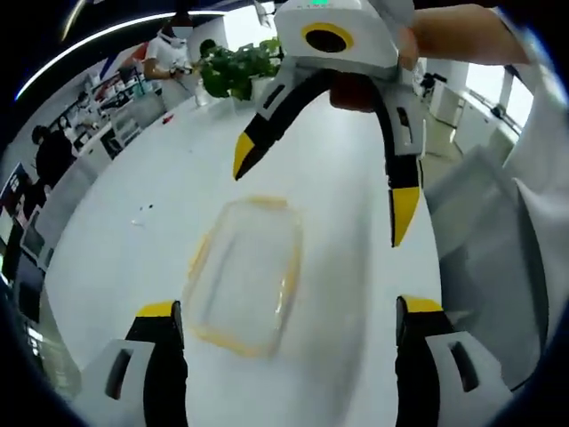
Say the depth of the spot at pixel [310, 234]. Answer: 28.8 cm
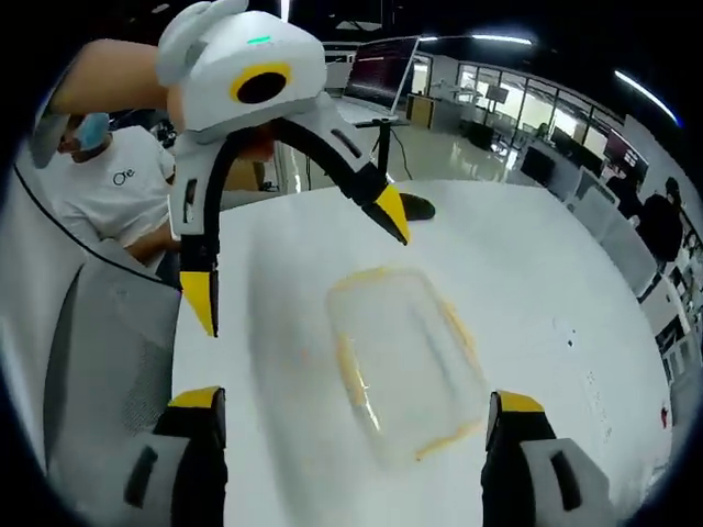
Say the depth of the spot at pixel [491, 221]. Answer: 44.2 cm
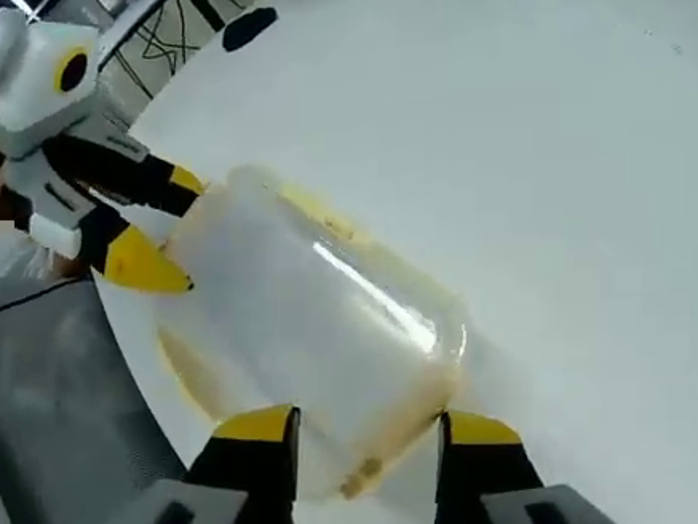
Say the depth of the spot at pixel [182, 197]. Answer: 20.2 cm
